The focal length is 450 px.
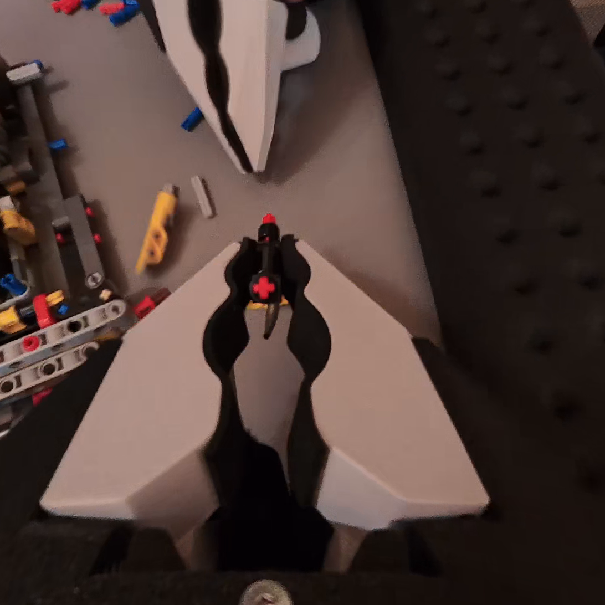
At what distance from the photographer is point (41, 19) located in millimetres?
264

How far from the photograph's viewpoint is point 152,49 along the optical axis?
9.87 inches

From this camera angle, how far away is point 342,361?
3.59 inches

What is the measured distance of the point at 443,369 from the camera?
9.1cm

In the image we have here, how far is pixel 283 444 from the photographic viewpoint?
0.168 meters

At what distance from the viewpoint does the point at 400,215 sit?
0.673 feet

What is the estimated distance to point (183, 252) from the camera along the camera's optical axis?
0.655 ft

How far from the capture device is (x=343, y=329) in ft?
0.328

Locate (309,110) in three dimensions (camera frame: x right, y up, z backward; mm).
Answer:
(3, 99, -230)

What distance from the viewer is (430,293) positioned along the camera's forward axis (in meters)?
0.191
